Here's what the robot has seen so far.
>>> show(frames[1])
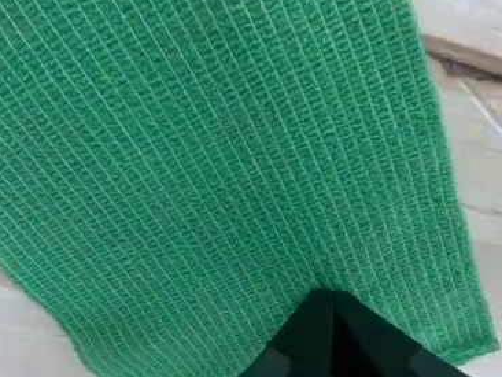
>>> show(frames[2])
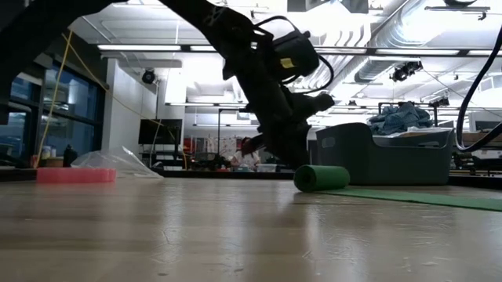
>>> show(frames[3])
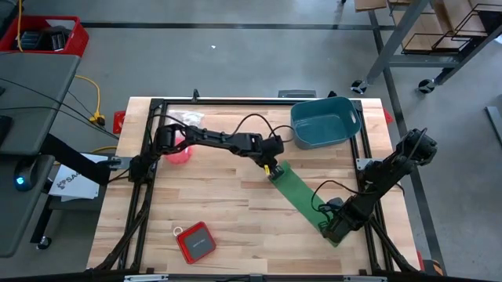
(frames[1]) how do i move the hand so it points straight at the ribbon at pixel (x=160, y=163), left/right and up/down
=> 3.7cm to the left, then 3.7cm up
